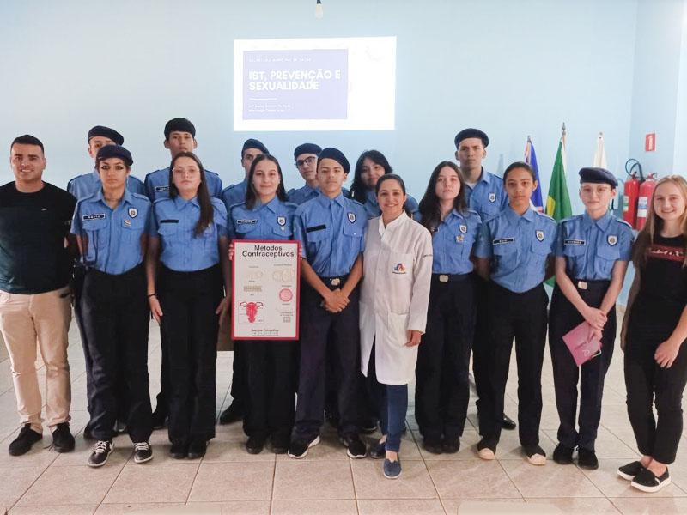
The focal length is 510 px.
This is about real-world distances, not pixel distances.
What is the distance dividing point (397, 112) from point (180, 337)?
4.14 meters

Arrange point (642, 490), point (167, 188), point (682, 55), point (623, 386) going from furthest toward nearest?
point (682, 55), point (623, 386), point (167, 188), point (642, 490)

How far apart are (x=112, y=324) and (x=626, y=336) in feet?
8.57

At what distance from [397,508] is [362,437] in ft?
2.51

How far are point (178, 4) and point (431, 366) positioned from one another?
525cm

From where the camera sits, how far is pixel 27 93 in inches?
241

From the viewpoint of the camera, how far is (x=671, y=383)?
2.39 m

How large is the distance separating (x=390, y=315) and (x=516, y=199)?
0.91 metres

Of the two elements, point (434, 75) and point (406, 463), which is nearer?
point (406, 463)

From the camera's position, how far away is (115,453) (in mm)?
2838

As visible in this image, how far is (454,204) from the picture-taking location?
110 inches

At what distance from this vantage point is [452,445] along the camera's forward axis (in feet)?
9.40

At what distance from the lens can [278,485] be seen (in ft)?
8.27

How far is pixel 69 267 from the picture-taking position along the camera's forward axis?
2.87m

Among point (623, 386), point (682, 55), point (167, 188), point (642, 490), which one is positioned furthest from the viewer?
point (682, 55)

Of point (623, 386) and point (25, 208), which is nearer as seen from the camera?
point (25, 208)

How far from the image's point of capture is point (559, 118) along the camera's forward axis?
19.6ft

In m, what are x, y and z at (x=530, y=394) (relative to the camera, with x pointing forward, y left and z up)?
(2.75, -1.00, -0.74)

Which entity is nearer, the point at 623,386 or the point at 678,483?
the point at 678,483

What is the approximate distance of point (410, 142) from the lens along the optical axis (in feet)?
19.7

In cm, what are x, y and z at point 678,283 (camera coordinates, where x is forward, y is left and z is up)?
(236, -155, -12)

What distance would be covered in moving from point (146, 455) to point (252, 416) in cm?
58

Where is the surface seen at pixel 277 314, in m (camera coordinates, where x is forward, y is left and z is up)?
(2.71, 0.35, -0.30)
